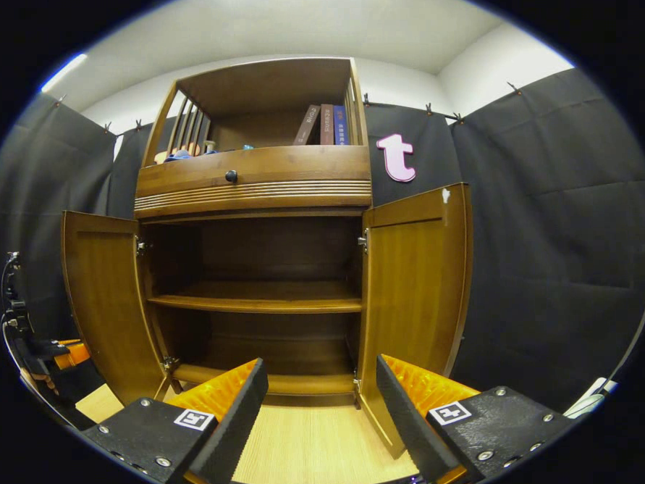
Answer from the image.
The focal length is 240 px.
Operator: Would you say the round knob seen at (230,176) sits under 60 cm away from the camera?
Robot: Yes
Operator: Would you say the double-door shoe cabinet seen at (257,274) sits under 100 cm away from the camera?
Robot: Yes
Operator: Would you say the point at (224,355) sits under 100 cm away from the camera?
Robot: Yes
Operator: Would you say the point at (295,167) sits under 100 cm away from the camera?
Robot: Yes
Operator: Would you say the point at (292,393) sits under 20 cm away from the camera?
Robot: No
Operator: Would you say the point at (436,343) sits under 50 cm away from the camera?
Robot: Yes
